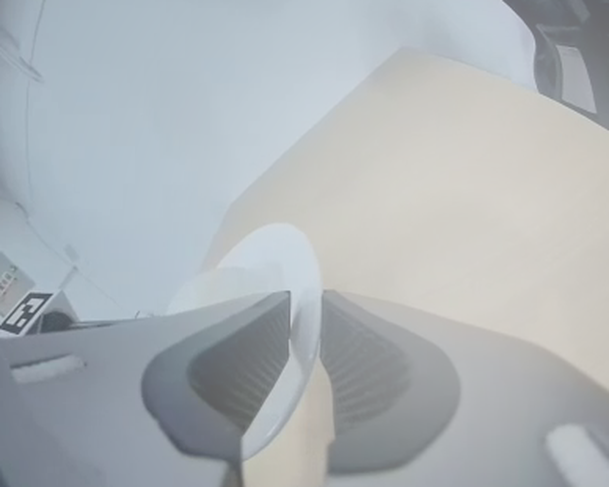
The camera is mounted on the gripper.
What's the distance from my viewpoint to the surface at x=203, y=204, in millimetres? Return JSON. {"estimate_mm": 1069}
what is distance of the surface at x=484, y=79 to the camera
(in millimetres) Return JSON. {"estimate_mm": 243}
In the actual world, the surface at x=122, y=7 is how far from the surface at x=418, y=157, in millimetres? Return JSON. {"estimate_mm": 1069}
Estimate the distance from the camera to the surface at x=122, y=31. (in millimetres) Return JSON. {"estimate_mm": 511}
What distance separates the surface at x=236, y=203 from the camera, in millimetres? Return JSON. {"estimate_mm": 965}
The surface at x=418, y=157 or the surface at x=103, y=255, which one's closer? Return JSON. {"estimate": "surface at x=418, y=157"}
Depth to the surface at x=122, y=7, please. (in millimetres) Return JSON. {"estimate_mm": 441}
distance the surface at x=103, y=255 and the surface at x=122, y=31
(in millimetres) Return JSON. {"estimate_mm": 1746}
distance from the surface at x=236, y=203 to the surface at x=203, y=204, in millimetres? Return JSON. {"estimate_mm": 220}
